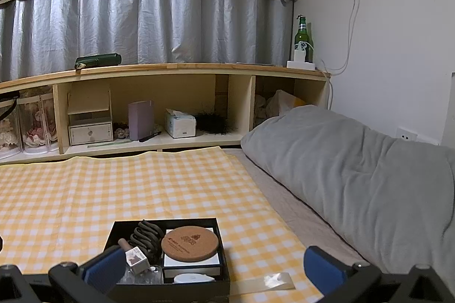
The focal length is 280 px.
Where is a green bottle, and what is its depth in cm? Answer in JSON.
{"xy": [303, 38], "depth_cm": 105.3}
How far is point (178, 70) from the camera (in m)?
0.847
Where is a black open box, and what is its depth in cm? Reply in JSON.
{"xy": [170, 299], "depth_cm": 35.4}
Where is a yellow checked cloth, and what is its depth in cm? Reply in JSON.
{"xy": [63, 197], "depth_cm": 64.4}
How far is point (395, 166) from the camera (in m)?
0.566
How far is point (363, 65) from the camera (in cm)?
83.2
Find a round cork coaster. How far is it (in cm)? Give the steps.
Position in the image: (189, 242)
Edges: (161, 244), (218, 244)
Size in pixels = 218 − 161 = 57 px
Actual size ≈ 9.5 cm
Distance from the camera = focal length × actual size ÷ size in pixels = 280 × 9.5 ÷ 57 = 46.7 cm
